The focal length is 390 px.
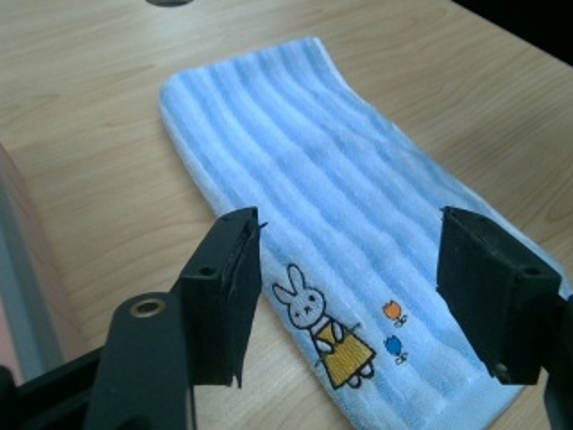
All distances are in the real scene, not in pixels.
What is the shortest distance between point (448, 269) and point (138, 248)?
0.170 metres

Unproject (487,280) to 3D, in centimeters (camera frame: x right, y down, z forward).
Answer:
(4.1, 1.3, 7.7)

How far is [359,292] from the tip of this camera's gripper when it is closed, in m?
0.076

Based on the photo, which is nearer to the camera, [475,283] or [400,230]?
[475,283]

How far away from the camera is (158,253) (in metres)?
0.212

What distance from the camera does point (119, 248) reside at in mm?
214

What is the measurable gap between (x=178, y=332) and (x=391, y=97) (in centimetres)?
27.7

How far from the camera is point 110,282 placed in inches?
7.95

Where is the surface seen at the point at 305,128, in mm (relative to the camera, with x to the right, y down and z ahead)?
(12, -54, 243)

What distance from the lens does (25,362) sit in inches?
3.78

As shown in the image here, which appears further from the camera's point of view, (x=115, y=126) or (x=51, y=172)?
(x=115, y=126)

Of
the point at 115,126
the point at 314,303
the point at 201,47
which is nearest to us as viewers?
the point at 314,303

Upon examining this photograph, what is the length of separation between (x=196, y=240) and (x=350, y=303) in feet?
0.303

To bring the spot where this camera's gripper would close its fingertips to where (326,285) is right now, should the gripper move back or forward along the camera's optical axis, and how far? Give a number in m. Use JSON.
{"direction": "forward", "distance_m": 0.069}

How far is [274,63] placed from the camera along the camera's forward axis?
0.917 ft

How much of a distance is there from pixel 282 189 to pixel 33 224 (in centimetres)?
12.3

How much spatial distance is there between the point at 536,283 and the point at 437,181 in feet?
0.540

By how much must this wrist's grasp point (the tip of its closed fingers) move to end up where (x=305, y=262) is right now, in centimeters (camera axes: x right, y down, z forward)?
(-0.7, 1.5, 7.5)

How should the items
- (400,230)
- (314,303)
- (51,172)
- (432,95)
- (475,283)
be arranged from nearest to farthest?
(475,283), (314,303), (400,230), (51,172), (432,95)

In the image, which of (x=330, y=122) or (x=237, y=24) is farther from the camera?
(x=237, y=24)

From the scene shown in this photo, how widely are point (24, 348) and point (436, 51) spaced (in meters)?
0.361

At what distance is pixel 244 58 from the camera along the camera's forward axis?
273 mm

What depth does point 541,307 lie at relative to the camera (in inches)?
2.67

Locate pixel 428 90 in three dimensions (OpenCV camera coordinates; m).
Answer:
(0.114, -0.100, 0.304)

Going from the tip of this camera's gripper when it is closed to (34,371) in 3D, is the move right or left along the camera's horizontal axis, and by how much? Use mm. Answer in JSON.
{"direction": "left", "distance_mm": 74}

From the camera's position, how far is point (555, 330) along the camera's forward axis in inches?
2.62

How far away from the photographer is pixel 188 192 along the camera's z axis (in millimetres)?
237
